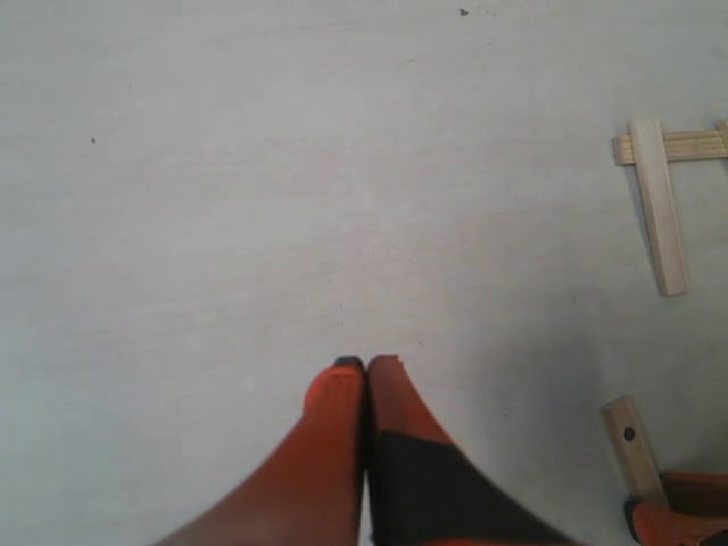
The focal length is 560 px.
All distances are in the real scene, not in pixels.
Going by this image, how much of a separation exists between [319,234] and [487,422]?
0.138 m

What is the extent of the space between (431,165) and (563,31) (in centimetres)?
13.9

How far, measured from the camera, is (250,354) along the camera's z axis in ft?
0.906

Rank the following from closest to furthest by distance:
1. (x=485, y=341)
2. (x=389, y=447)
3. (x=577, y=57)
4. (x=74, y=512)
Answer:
(x=389, y=447) < (x=74, y=512) < (x=485, y=341) < (x=577, y=57)

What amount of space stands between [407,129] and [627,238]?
158 millimetres

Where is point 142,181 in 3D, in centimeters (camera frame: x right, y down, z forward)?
(-10.7, -3.2, 27.5)

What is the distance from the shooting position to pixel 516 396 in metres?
0.316

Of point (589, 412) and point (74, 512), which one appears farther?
point (589, 412)

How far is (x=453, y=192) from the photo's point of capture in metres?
0.325

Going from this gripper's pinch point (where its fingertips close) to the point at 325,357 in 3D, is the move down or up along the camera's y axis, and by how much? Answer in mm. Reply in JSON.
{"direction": "down", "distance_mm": 25}

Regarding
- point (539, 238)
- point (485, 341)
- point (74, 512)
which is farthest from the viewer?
point (539, 238)

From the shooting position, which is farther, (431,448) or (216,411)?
(216,411)

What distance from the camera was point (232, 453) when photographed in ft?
0.875

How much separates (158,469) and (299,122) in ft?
0.605

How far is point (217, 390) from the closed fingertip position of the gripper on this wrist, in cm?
16.9

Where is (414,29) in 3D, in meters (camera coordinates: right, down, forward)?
(0.031, -0.130, 0.336)

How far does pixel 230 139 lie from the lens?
0.291m

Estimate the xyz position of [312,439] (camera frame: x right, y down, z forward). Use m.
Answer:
(-0.007, 0.028, 0.083)

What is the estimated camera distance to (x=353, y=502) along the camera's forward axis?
0.226ft

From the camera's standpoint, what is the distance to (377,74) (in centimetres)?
32.3

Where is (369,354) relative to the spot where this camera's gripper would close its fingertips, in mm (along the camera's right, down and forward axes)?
(2, 24, 175)

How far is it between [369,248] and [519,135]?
4.84 inches

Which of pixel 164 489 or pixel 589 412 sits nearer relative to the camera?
pixel 164 489

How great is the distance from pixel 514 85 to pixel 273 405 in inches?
9.36

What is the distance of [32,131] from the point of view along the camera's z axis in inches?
10.38

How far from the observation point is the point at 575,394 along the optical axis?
1.073 ft

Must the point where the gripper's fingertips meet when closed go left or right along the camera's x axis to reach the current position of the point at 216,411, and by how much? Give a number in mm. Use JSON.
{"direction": "left", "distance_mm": 71}
